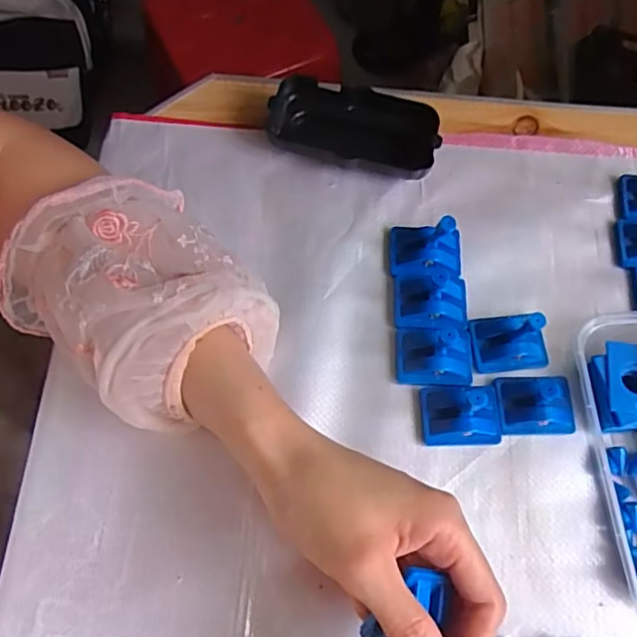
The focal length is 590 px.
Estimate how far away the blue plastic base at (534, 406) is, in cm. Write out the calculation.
Endpoints: (498, 406), (572, 406)
True span ≈ 4.3 cm
Apparent span = 572 − 498 = 74 px
Distance = focal length × true span / apparent span = 590 × 4.3 / 74 = 34.3 cm
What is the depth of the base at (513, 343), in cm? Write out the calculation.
Endpoints: (471, 348), (544, 339)
True span ≈ 4.2 cm
Apparent span = √((544 − 471)² + (348 − 339)²) = 74 px
Distance = focal length × true span / apparent span = 590 × 4.2 / 74 = 33.5 cm
